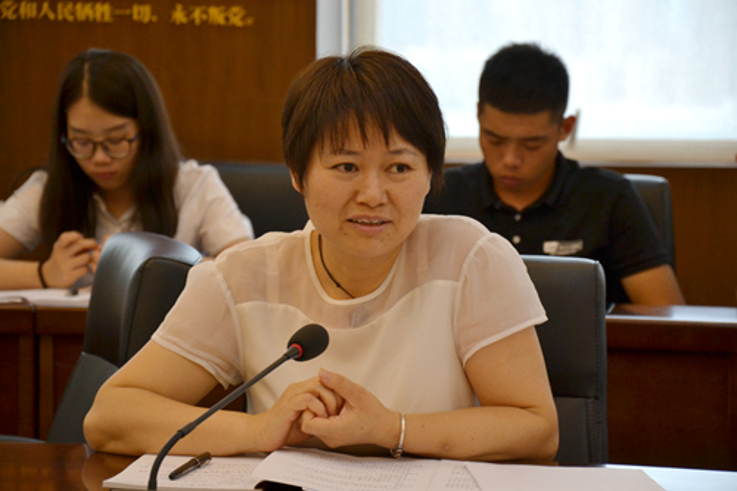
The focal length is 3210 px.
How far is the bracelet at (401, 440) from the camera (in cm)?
340.0
